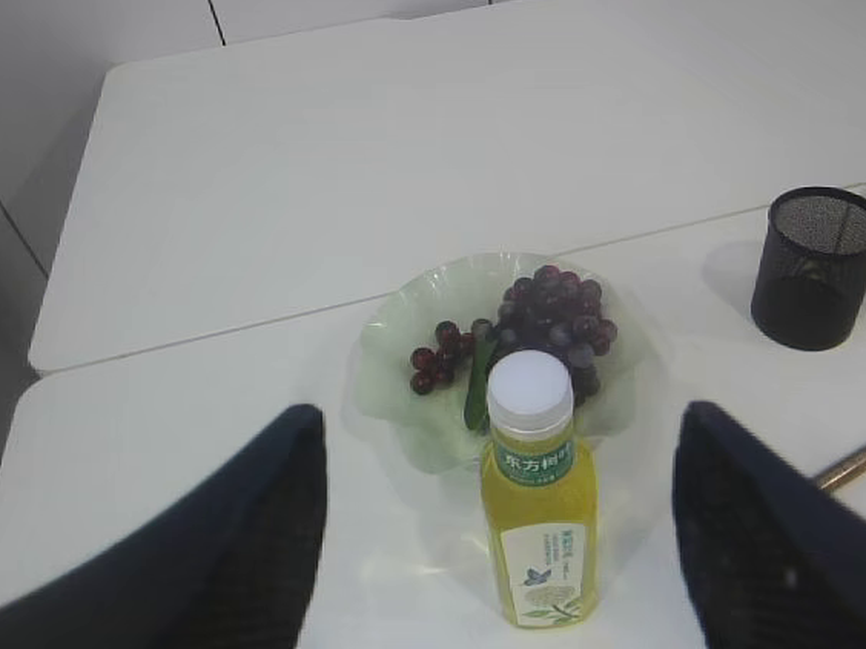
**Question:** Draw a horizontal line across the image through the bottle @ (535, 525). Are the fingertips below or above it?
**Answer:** Above

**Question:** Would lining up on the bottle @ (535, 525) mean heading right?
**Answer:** Yes

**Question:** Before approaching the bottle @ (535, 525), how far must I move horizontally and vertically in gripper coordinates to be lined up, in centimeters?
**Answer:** Right by 2.1 centimeters, down by 18.9 centimeters

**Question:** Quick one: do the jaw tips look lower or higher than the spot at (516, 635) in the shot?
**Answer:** Higher

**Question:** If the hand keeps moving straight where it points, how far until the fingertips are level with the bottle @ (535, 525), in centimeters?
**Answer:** About 20.6 centimeters

